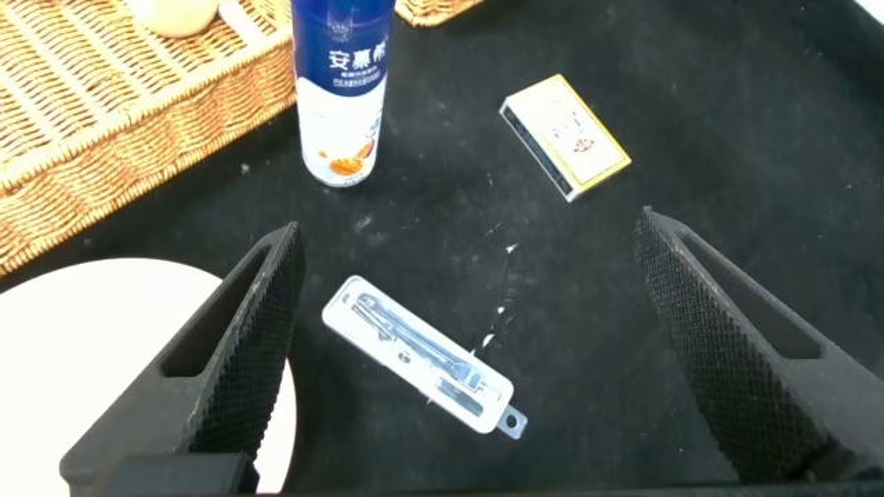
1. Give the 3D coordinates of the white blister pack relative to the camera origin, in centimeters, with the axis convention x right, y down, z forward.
(-4.3, 4.2, 27.6)
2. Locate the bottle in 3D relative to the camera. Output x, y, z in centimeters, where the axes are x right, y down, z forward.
(-3.9, -9.4, 18.9)
